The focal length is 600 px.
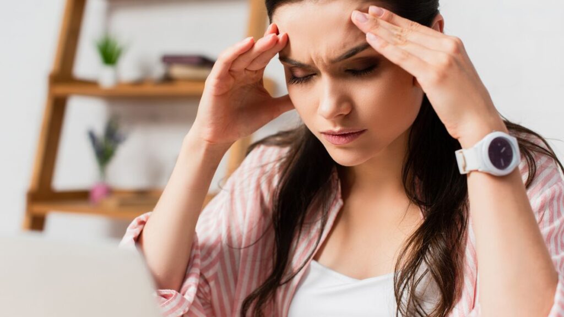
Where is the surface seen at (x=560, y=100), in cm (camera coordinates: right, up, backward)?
(73, 15, -156)

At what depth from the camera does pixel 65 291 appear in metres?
0.52

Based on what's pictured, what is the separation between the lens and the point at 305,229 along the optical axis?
1.24 meters

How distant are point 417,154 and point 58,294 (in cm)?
78

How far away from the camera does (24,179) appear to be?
2826 mm

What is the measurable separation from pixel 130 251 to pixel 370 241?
2.27 feet

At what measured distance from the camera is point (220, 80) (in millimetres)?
1095

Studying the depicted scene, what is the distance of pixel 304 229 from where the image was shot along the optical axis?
4.07 ft

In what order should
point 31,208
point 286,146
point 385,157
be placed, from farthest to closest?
point 31,208, point 286,146, point 385,157

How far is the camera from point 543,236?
938 mm

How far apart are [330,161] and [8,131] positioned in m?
2.09

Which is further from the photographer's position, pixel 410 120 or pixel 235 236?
pixel 235 236

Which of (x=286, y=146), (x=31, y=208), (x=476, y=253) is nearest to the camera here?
(x=476, y=253)

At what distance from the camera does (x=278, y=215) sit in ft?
4.15

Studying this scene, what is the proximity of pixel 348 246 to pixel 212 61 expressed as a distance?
4.14 ft

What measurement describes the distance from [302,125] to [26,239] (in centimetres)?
84

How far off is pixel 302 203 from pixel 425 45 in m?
0.51

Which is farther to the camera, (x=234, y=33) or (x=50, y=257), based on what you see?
(x=234, y=33)

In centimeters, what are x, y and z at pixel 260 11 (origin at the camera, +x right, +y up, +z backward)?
(-7, 50, -200)

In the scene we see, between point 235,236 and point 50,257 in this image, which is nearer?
point 50,257

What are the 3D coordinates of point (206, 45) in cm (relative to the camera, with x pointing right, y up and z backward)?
(-31, 46, -242)

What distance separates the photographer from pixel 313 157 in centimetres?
127

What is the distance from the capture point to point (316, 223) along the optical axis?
1.24 metres
